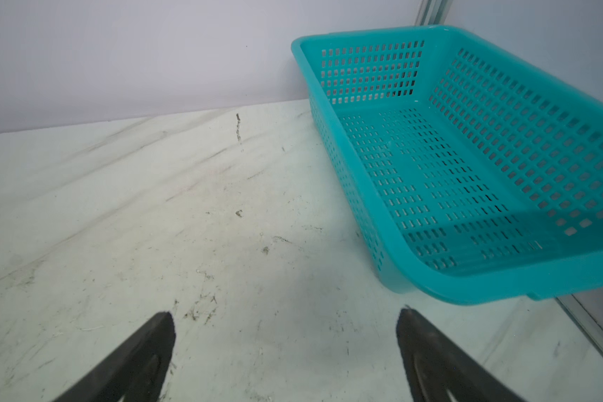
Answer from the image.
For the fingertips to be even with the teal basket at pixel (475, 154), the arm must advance 24.6 centimeters.
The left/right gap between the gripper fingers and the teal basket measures 26.9 centimeters to the right.
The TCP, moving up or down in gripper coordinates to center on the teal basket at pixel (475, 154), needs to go 2.3 centimeters down.
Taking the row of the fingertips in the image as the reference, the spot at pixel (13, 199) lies above it.
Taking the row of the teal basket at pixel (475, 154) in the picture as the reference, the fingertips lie below it.
